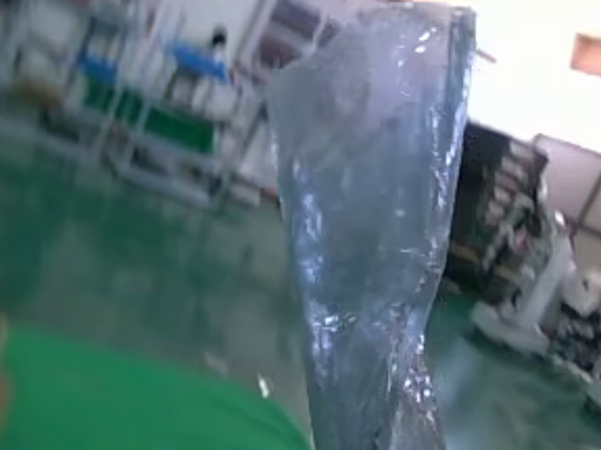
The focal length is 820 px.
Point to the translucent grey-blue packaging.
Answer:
(376, 271)

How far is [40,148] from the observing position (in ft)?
20.559

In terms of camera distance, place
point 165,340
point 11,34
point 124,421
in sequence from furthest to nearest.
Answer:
point 11,34, point 165,340, point 124,421

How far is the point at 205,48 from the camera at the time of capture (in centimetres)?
682.6

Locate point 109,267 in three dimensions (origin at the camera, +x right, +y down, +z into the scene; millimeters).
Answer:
(-1032, 235, 4441)

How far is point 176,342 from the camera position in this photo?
12.590ft

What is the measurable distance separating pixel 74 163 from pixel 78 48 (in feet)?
2.902

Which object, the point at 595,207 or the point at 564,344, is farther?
the point at 595,207

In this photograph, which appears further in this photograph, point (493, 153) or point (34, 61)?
point (493, 153)

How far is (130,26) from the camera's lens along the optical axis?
6526 millimetres

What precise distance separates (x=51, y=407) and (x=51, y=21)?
5643 mm

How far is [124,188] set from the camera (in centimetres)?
633.2

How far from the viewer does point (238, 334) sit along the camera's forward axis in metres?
4.322

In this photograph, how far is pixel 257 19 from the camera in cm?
725.7

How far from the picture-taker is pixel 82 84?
6.359 metres

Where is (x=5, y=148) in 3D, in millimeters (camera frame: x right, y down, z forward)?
(-2099, -538, 5864)

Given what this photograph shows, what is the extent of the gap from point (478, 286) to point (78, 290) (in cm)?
438.6

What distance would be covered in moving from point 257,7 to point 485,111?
2.438 meters
